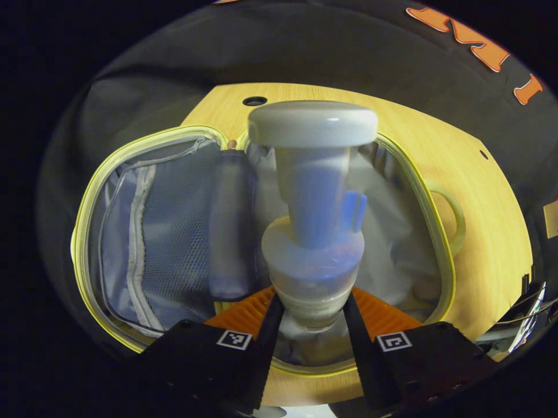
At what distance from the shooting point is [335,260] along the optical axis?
0.243ft

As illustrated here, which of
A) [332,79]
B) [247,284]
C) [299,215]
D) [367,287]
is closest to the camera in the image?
[299,215]

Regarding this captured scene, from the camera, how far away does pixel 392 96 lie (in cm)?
39.6

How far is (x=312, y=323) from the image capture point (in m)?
0.113

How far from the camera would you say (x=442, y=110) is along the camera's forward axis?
38.0 centimetres

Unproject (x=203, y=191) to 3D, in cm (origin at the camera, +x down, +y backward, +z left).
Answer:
(-2.0, -18.0, 7.9)

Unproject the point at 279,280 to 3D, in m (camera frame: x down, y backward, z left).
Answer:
(0.038, -0.083, 0.001)

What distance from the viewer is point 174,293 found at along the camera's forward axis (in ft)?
0.457

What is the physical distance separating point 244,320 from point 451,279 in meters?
0.208

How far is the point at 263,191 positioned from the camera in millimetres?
237

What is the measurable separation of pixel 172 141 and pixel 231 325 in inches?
9.58

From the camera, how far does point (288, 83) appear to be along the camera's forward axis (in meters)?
0.414

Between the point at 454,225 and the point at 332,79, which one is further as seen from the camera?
the point at 332,79

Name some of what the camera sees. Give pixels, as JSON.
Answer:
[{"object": "open suitcase", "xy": [117, 232]}, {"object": "wooden worktop", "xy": [489, 232]}]

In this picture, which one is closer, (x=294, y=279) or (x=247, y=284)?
(x=294, y=279)

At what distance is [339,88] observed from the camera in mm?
412

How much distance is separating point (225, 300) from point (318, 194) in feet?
0.365

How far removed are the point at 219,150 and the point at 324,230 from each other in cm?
16.8
